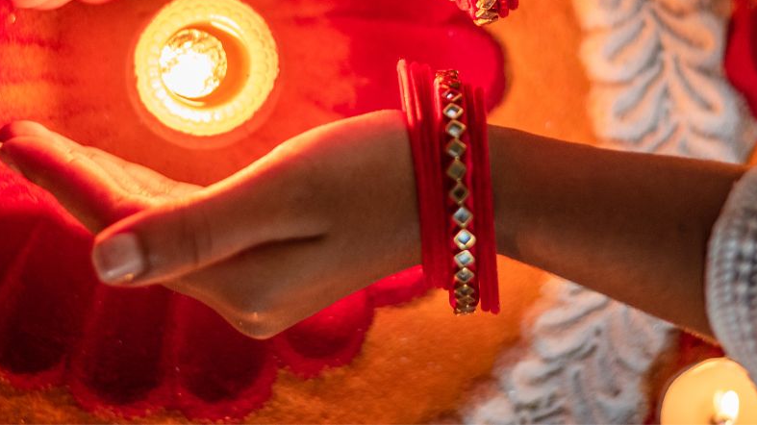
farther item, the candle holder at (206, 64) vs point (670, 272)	the candle holder at (206, 64)
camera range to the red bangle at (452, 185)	0.382 meters
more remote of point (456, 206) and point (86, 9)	point (86, 9)
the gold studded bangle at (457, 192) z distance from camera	0.381 meters
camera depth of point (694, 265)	0.361 meters
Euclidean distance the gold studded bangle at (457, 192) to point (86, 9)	0.131 meters
